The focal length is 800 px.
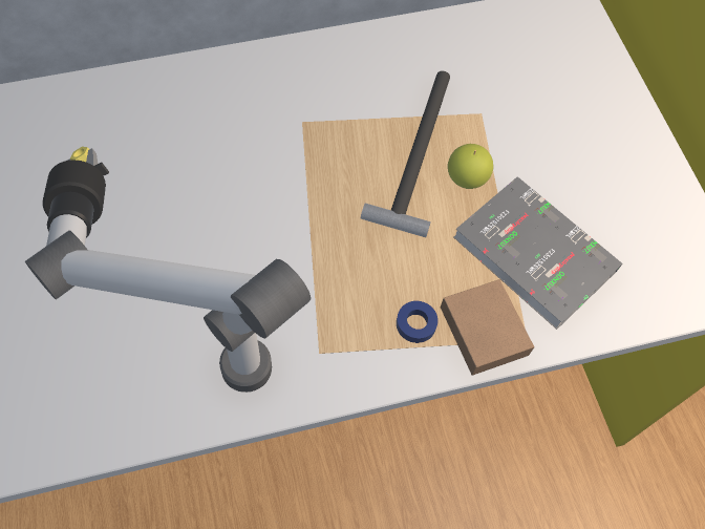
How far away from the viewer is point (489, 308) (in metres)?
1.200

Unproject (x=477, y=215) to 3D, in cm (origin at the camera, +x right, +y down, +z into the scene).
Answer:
(20.1, -7.8, 128.4)

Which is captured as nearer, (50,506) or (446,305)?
(446,305)

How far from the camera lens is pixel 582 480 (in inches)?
76.24

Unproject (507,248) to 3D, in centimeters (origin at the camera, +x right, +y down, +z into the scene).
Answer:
(24.3, -2.6, 125.9)

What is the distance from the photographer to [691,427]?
79.15 inches

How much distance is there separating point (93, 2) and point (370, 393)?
805 mm

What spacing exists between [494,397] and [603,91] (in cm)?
86.7

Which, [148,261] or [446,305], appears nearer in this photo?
[148,261]

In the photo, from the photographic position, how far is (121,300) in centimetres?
121.7

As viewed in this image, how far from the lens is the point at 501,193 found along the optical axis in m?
1.305

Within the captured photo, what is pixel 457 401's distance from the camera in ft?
6.599

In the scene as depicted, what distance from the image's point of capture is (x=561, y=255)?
1257 mm

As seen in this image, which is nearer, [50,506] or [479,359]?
[479,359]

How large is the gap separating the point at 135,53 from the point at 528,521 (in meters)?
1.351

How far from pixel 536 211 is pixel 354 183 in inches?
11.84

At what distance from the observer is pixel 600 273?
124.6cm
